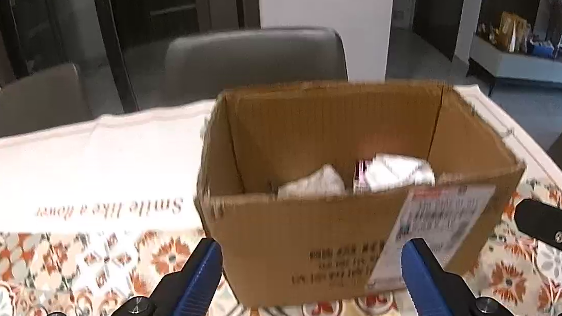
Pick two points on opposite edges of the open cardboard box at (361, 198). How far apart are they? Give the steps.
Real size ≈ 19.7 cm
Opposite edges: (348, 82), (372, 293)
Size in the image = sqrt((372 - 348)^2 + (293 - 82)^2) = 212 px
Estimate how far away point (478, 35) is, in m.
2.045
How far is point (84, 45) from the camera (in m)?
1.208
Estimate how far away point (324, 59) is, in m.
0.579
